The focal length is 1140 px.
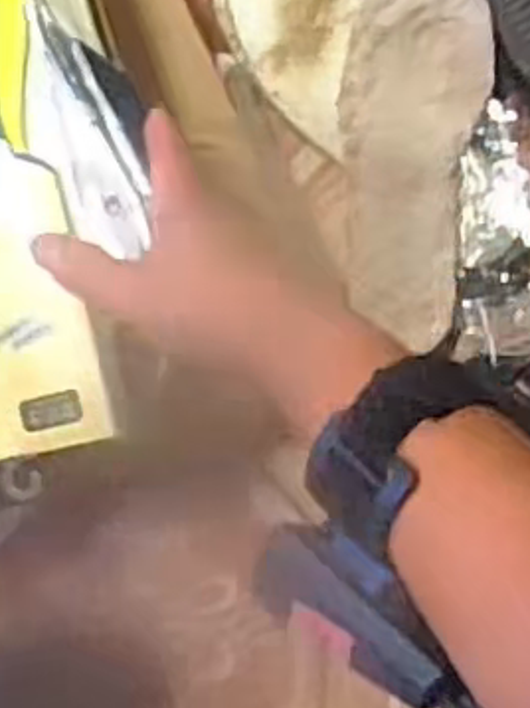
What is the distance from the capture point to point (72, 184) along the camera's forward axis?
1.547 ft

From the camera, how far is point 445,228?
698 millimetres

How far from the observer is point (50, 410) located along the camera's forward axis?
47.1 centimetres

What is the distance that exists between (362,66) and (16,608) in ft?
1.363

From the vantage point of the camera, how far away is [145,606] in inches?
29.96

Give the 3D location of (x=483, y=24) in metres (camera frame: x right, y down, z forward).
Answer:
(0.129, -0.196, 0.681)

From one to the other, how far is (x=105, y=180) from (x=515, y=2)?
31.9 cm

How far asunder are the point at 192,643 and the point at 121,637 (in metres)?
0.048

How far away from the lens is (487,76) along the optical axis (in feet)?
2.253

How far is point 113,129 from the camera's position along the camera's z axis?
47.5cm

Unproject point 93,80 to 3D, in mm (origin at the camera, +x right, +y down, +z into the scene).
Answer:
(-73, -117, 475)

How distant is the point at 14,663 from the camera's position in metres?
0.764

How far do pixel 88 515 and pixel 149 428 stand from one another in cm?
7.3

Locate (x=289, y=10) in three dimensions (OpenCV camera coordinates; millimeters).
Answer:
(15, -207, 680)

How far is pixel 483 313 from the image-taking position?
0.702 m

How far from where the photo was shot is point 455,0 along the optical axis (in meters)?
0.682

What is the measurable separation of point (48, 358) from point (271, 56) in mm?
311

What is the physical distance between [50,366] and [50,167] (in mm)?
84
